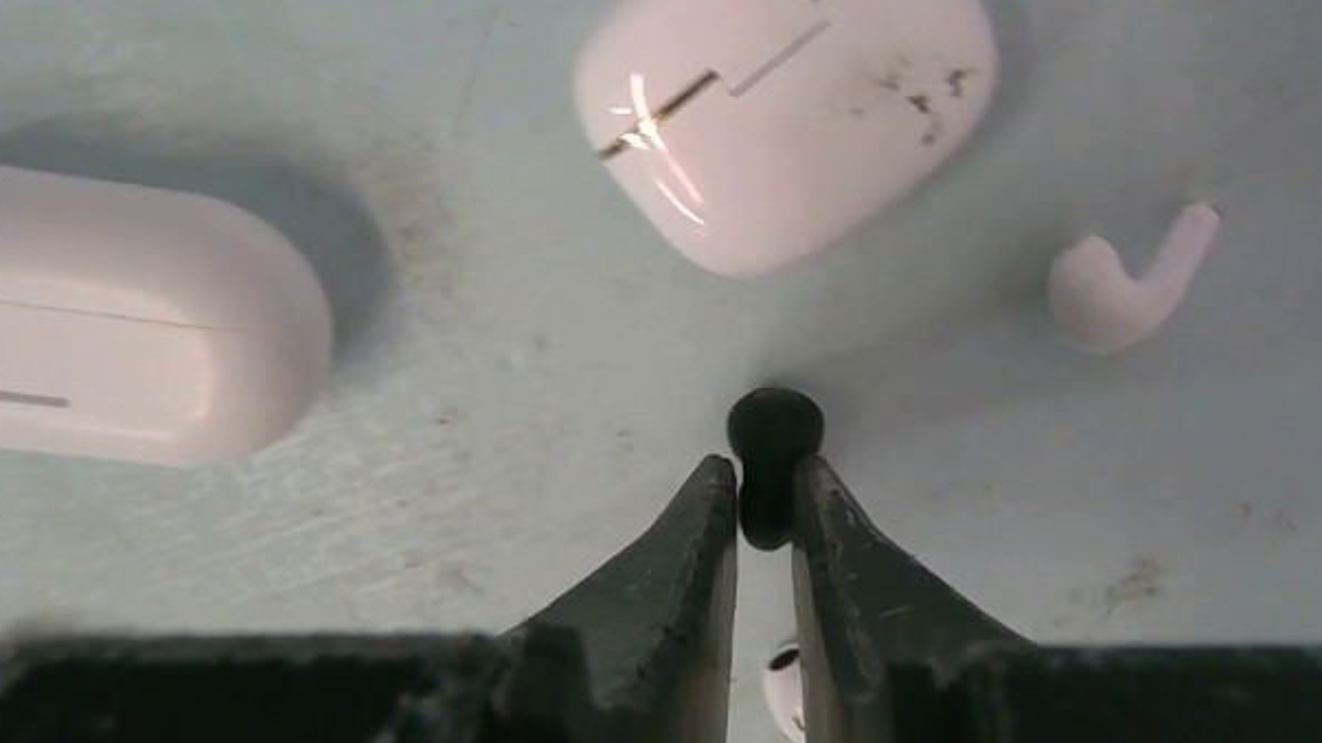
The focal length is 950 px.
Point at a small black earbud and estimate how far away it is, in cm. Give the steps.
Location: (779, 424)
Endpoints: (776, 389), (776, 549)
Span in pixels = 549 − 389 = 160 px
Actual span ≈ 2.7 cm
Depth = focal length × actual span / span in pixels = 950 × 2.7 / 160 = 16.0 cm
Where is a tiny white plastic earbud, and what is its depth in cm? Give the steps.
Location: (1114, 305)
Endpoints: (1052, 310), (1200, 262)
Span in pixels = √((1200 − 1052)² + (310 − 262)²) = 156 px
Actual span ≈ 2.6 cm
Depth = focal length × actual span / span in pixels = 950 × 2.6 / 156 = 15.8 cm
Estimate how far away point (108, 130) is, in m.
0.135
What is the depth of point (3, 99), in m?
0.132
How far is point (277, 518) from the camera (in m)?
0.158
